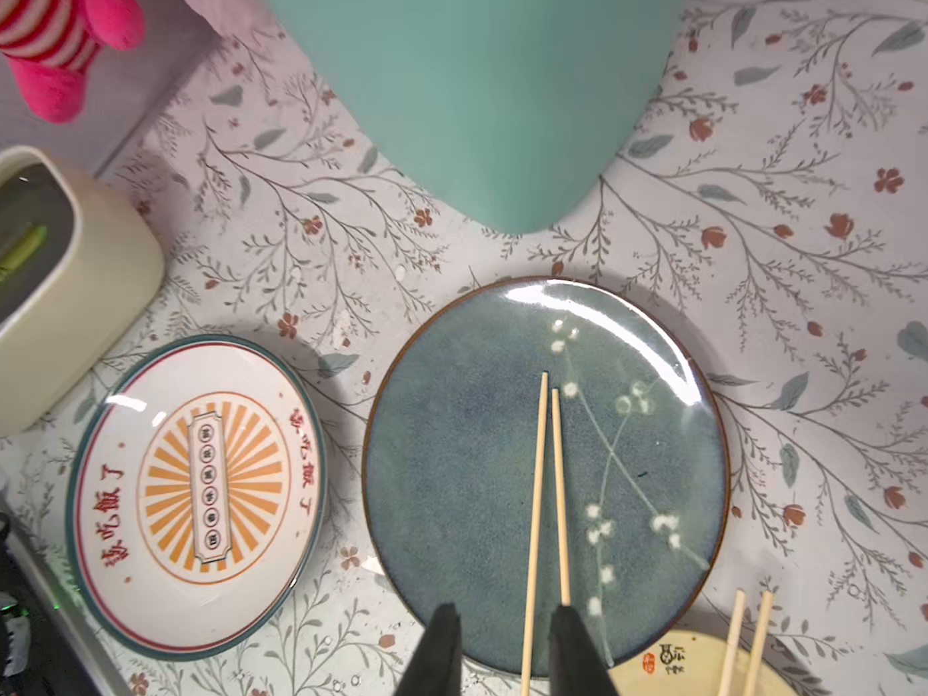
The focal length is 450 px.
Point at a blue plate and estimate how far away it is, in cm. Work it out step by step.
Pixel: (445, 473)
Edge pixels: (362, 493), (726, 454)
Span in pixels = sqrt((726 - 362)^2 + (493 - 454)^2) = 366 px
Physical span ≈ 21.4 cm
Depth = focal length * physical span / span in pixels = 450 * 21.4 / 366 = 26.3 cm
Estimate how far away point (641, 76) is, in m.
0.256
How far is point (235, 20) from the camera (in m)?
0.222
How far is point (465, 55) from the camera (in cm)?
16.3
